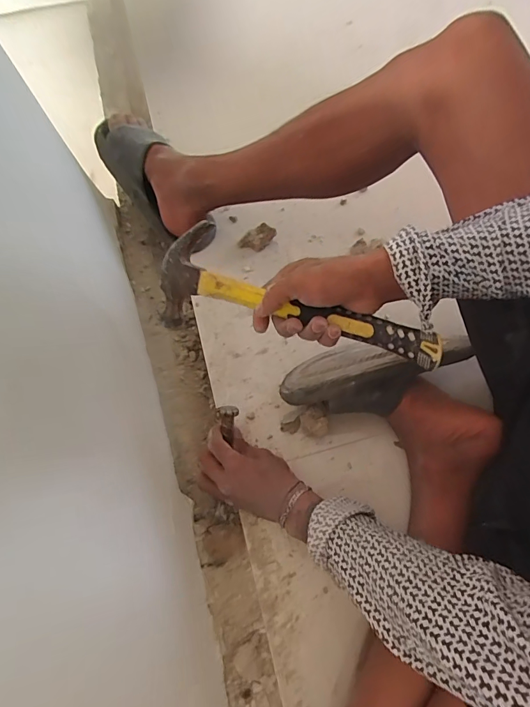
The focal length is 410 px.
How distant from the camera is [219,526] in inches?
21.81

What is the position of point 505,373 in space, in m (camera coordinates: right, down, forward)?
(0.282, 0.024, 0.450)

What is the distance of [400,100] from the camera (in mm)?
457

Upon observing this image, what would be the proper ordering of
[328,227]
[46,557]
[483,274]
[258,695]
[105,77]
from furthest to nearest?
1. [105,77]
2. [328,227]
3. [46,557]
4. [258,695]
5. [483,274]

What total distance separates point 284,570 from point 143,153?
66.9 cm

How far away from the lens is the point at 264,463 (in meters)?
0.499

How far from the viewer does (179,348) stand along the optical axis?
28.00 inches

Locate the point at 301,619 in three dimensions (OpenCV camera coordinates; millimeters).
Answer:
(46, 321, 472)

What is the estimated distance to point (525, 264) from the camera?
0.359 m

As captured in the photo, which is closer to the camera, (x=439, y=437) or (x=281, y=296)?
(x=281, y=296)

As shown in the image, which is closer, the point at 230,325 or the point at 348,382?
the point at 348,382

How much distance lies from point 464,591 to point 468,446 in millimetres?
199

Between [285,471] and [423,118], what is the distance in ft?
1.428

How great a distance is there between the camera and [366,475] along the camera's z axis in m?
0.543

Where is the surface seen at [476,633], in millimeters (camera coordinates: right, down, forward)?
(149, 196, 263)

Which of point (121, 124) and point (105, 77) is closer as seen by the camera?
point (121, 124)

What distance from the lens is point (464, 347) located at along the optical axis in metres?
0.501

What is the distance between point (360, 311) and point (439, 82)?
254 millimetres

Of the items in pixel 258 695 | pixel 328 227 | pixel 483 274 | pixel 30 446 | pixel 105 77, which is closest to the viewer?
pixel 483 274

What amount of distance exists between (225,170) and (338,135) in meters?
0.186

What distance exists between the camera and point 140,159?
0.710 meters

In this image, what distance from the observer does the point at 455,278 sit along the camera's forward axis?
377mm

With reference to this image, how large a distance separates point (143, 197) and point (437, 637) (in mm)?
728
